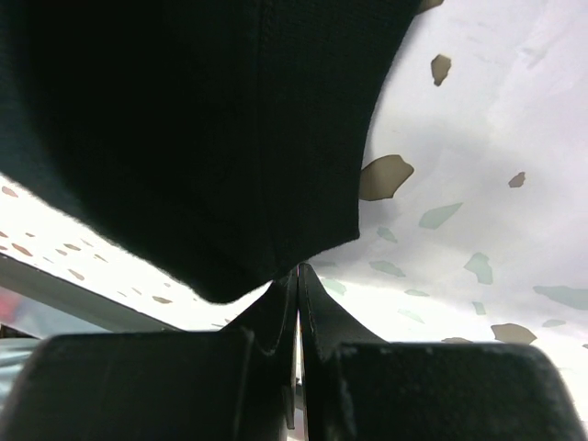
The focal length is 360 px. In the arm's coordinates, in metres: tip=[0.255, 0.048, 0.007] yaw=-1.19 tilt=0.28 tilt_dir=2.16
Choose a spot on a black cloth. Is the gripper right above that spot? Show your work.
Black cloth: at (195, 128)
Going straight down, the gripper lands at: (299, 264)
Offset right in the picture ≈ -0.028 m
Offset up in the picture ≈ 0.068 m
Picture right, in the arm's axes = (cos(yaw), sin(yaw)) = (cos(-1.19), sin(-1.19)) = (0.372, -0.928)
Picture up, in the arm's axes = (-sin(yaw), cos(yaw)) = (0.928, 0.372)
Move = offset right × picture right + offset up × picture up = -0.028 × (0.372, -0.928) + 0.068 × (0.928, 0.372) = (0.053, 0.051) m
New position = tip + move = (0.255, 0.048) + (0.053, 0.051) = (0.308, 0.099) m
Length of the move = √(0.053² + 0.051²) = 0.074 m
Lined up (within 0.02 m)? 0.074 ≥ 0.02, so no
